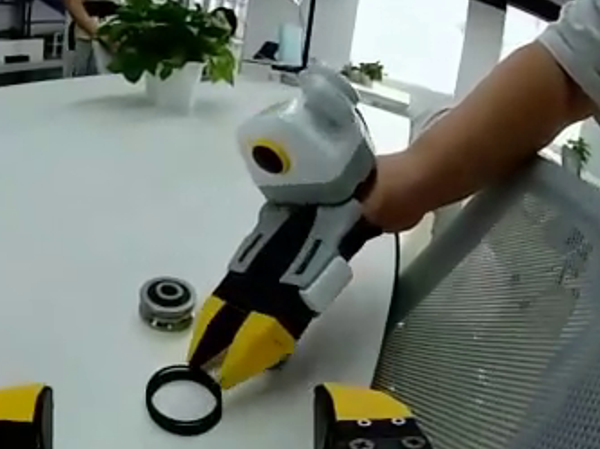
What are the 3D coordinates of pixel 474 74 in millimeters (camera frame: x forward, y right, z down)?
(4741, 2593, -2016)

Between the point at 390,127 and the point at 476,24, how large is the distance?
15.158 feet

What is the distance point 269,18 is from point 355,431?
18.839 feet

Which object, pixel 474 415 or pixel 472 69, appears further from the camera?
pixel 472 69

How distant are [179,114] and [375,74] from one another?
12.419 ft

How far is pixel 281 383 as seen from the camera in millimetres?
240

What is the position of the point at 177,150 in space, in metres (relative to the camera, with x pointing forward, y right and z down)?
(0.604, -0.201, -0.124)

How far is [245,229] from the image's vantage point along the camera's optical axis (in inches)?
16.30

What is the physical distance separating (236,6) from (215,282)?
491.4cm

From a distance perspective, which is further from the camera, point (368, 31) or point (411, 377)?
point (368, 31)

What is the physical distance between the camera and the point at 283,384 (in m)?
0.239

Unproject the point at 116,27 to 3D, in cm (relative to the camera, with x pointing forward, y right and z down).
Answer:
(74.7, -41.2, -47.6)

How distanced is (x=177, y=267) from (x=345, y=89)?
206 millimetres

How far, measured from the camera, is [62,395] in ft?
0.574

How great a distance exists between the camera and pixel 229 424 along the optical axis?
200 mm

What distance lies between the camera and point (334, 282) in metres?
0.221

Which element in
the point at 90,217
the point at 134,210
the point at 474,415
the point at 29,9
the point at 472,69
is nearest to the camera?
the point at 474,415

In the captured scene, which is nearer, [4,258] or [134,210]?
[4,258]

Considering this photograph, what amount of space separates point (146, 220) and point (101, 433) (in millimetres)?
254

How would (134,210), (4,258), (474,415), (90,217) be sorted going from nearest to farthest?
(474,415)
(4,258)
(90,217)
(134,210)

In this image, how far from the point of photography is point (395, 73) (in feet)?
16.541

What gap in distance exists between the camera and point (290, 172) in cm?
23.8

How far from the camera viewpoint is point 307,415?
220 millimetres
